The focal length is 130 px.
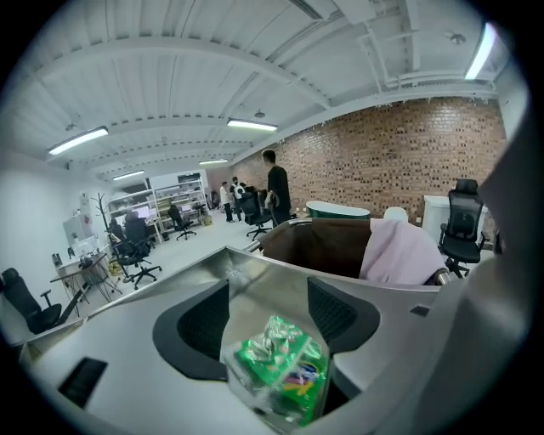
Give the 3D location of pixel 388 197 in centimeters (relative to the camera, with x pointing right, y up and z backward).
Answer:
(266.9, 41.6, -231.6)

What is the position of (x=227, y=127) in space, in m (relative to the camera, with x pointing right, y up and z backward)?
(-1.257, 2.512, -3.144)

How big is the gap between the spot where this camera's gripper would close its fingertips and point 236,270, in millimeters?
220

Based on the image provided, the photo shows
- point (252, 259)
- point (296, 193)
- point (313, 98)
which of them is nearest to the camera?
point (252, 259)

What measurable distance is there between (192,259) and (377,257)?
292.6 centimetres

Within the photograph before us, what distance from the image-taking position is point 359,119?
2281 millimetres

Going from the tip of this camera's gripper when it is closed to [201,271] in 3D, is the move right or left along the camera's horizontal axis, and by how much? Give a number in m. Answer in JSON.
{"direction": "left", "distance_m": 0.157}

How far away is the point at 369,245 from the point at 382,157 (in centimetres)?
316.5

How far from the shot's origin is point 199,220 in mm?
4658

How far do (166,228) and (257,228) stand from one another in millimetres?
3227

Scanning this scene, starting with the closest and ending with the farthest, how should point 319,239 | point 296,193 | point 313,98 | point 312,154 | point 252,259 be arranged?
point 252,259
point 319,239
point 313,98
point 312,154
point 296,193

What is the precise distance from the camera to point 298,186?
4.061 m

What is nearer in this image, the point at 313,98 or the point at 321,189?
the point at 313,98

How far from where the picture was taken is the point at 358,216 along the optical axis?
2.208m

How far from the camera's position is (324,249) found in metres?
0.462

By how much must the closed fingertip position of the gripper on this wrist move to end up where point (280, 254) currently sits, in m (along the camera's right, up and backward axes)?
(0.020, -0.076, -0.308)

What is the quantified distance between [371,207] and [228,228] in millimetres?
4059

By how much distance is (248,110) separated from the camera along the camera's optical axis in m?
2.544

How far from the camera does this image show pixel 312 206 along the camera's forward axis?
3.103 metres

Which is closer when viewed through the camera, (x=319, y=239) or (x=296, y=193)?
(x=319, y=239)

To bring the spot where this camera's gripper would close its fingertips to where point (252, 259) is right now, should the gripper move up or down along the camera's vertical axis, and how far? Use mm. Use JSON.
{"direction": "down", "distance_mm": 36}

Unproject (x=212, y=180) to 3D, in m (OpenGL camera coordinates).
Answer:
(-2.606, 1.573, -5.331)

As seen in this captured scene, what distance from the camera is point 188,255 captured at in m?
2.536

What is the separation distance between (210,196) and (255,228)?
10.028 ft

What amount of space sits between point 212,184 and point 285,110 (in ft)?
13.530

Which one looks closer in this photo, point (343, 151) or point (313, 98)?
point (313, 98)
